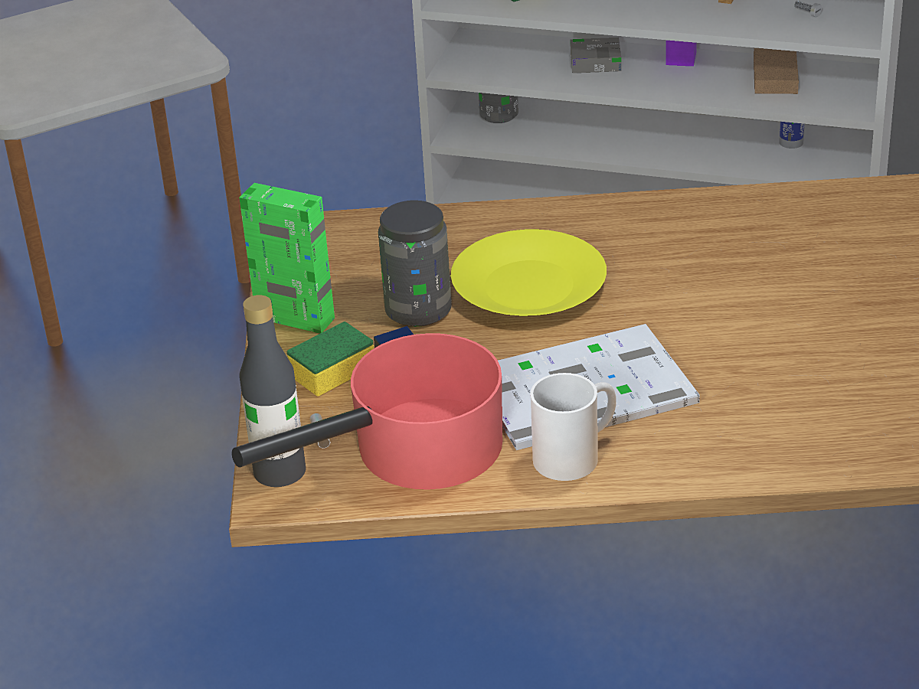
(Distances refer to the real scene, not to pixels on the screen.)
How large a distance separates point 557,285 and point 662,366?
8.89 inches

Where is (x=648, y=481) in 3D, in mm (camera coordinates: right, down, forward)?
(210, 153, 2138)

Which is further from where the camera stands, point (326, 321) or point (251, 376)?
point (326, 321)

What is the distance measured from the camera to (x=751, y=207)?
259.3 cm

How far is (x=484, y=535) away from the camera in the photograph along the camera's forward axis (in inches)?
119.56

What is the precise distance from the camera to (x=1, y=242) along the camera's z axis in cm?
381.9

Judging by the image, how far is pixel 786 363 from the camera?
2304 mm

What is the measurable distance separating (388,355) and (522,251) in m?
0.36

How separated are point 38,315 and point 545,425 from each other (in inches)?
68.47

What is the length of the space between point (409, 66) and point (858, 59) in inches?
50.15

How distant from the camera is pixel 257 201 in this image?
2322 millimetres

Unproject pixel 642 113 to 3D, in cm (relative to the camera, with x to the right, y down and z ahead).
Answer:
(33.7, -42.5, 353.6)

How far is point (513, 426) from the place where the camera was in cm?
221.2

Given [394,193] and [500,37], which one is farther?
[394,193]

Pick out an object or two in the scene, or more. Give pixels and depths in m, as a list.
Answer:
- plate [528, 272]: 2.484 m
- jar [414, 263]: 2.342 m

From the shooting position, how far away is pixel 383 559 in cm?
300.3

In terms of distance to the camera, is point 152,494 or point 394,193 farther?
point 394,193

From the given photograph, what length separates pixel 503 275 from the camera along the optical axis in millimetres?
2480
